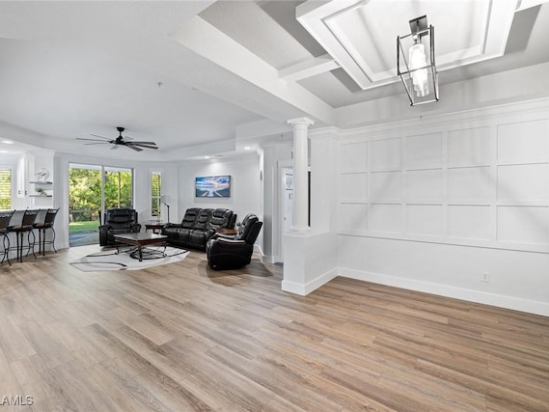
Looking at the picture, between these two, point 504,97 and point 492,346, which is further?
point 504,97

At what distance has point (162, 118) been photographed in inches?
197

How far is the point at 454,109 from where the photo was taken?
3.35 meters

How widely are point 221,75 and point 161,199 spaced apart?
7.38m

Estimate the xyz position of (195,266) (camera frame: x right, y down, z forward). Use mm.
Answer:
(-1547, 1192, 5125)

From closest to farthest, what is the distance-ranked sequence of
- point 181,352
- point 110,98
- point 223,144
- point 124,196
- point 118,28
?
1. point 118,28
2. point 181,352
3. point 110,98
4. point 223,144
5. point 124,196

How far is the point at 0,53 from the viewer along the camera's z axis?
2735 mm

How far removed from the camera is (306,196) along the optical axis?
3925 mm

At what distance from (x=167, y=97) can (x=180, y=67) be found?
197cm

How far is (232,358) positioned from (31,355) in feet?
5.56

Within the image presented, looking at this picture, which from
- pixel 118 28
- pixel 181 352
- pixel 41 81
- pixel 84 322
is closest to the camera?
pixel 118 28

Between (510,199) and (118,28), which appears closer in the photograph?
(118,28)

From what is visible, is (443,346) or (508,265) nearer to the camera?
(443,346)

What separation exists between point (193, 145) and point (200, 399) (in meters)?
6.88

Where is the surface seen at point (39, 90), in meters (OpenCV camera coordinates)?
(-3.32, -1.64, 3.70)

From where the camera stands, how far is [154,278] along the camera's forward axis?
171 inches

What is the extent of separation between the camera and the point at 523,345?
2.39 meters

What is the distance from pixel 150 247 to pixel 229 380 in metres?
5.85

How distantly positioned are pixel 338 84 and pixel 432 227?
237 centimetres

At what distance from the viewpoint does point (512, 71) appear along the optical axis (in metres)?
2.92

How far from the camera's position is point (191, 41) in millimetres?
1987

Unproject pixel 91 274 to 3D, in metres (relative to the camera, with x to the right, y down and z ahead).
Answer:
(-3.16, 1.18, 4.52)

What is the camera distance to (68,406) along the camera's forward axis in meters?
1.67
